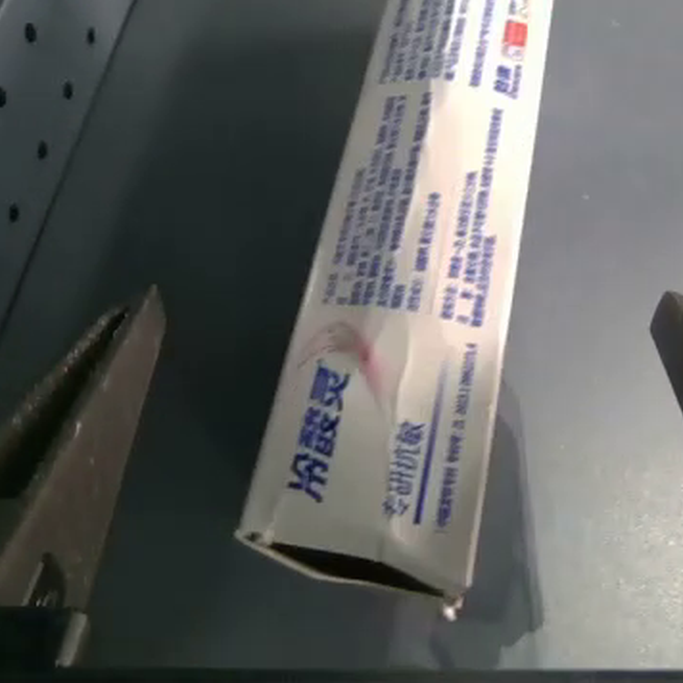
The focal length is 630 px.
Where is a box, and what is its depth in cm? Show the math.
Position in the image: (417, 281)
Edges: (316, 253), (511, 308)
Apparent size = sqrt((511 - 316)**2 + (308 - 253)**2) = 203 px
Physical size ~ 4.1 cm
Depth = focal length * physical size / apparent size = 630 * 4.1 / 203 = 12.7 cm
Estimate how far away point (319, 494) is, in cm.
11.2
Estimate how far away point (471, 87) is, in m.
0.136
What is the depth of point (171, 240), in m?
0.202
